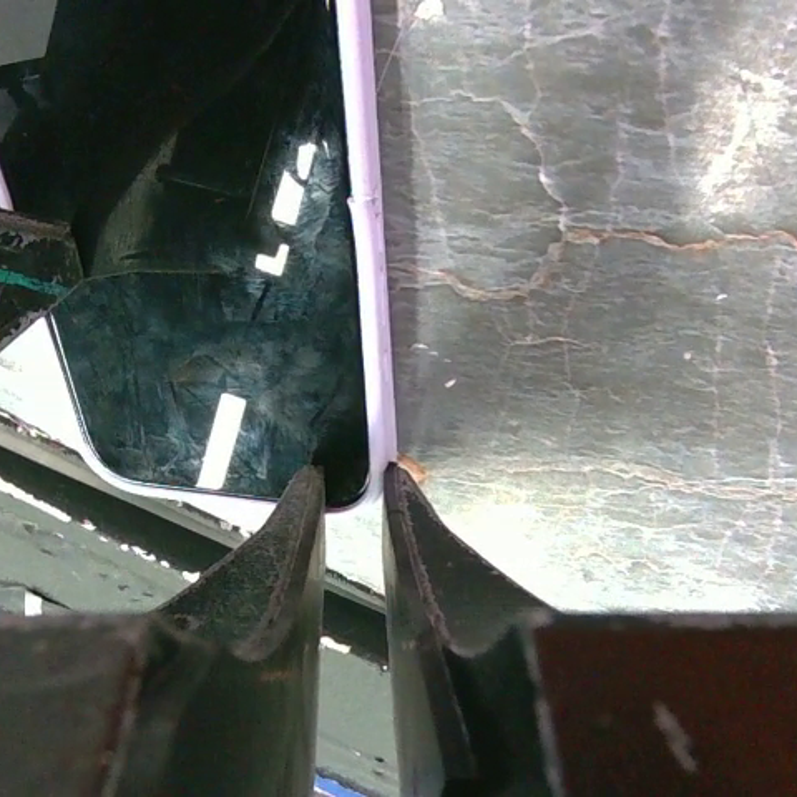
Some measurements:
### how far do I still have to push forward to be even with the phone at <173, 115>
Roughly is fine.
Roughly 4 centimeters.

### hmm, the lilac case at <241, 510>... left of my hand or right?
I'd say left.

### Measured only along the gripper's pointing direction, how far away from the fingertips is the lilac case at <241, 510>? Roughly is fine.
Looks like 1 centimeter.

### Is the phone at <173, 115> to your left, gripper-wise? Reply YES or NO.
YES

